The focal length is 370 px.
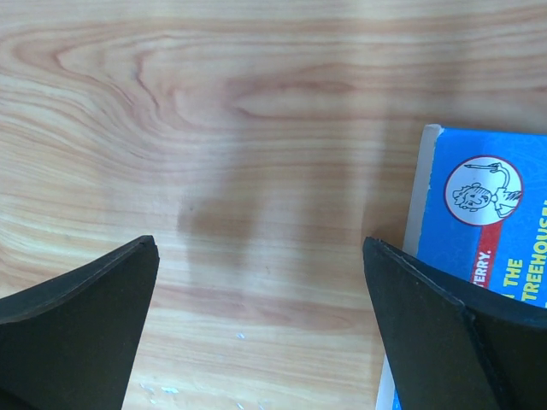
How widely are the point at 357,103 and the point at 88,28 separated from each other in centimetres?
11.8

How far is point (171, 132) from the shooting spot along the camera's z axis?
0.514 ft

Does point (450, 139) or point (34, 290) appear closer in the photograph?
point (34, 290)

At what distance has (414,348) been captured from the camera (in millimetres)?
109

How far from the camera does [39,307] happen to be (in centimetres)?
7.8

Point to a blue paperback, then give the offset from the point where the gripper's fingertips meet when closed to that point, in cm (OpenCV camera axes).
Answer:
(521, 231), offset (9.3, -0.8, -2.5)

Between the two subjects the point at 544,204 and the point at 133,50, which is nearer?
the point at 544,204

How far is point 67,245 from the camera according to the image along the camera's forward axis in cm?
18.0

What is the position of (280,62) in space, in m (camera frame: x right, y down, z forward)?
(0.003, -0.055, 0.142)

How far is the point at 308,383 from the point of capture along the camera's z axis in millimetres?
172

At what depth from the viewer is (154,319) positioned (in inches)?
7.09

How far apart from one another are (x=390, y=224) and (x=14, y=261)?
0.189m

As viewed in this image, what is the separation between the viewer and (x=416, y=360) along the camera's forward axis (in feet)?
0.353

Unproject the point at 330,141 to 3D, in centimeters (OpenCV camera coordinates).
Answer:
(2.2, -2.5, 14.6)

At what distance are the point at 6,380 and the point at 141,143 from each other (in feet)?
0.373

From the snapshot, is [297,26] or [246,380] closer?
[297,26]

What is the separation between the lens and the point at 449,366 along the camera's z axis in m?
0.089

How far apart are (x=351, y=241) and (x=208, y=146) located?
2.83 inches
